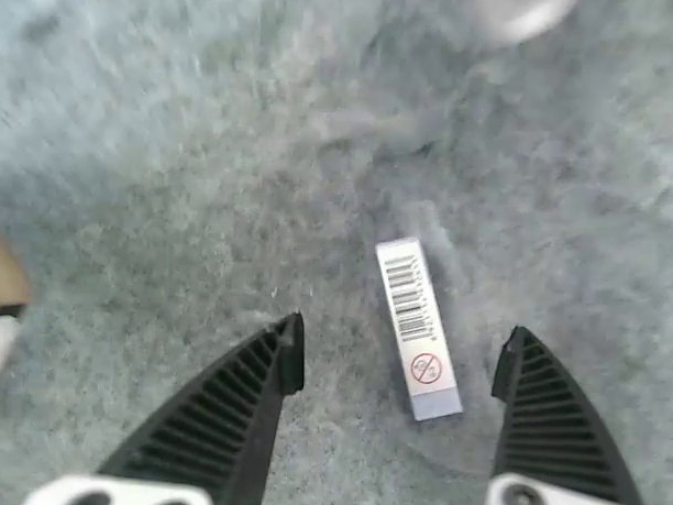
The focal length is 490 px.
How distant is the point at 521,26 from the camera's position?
0.613 feet

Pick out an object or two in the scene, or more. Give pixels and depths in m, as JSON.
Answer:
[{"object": "small white eraser-like stick", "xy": [420, 330], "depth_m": 0.168}]

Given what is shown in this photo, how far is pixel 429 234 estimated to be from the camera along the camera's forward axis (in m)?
0.180

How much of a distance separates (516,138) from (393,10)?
0.219ft

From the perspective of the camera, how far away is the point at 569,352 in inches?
7.05

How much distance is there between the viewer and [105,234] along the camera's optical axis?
0.590ft

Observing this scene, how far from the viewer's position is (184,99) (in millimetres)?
184

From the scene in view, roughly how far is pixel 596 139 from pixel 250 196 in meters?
0.130

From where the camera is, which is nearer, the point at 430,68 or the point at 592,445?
the point at 592,445

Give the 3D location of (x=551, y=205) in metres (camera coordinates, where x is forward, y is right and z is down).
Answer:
(0.181, 0.079, -0.017)

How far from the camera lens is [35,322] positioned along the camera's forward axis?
0.178 meters

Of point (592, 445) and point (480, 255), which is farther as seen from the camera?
point (480, 255)

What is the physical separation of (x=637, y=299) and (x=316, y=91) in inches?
5.53

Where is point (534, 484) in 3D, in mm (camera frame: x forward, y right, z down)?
(76, 31, 36)

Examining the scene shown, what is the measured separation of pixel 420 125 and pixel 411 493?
0.132 metres

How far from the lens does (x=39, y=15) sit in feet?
0.612

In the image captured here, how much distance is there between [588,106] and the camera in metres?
0.184

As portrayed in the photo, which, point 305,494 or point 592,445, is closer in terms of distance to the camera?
point 592,445
